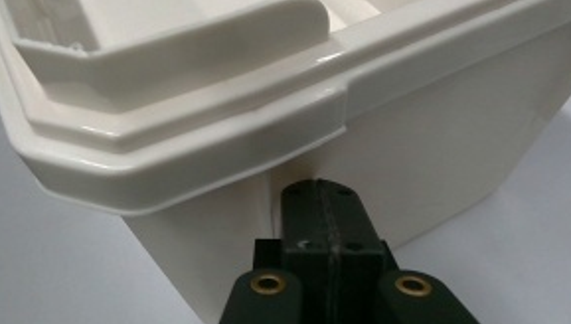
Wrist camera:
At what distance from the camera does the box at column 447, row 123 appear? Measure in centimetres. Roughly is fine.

13 cm

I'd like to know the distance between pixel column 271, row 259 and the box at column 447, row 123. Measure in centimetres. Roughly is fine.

8 cm

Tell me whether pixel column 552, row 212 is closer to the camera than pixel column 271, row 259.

no

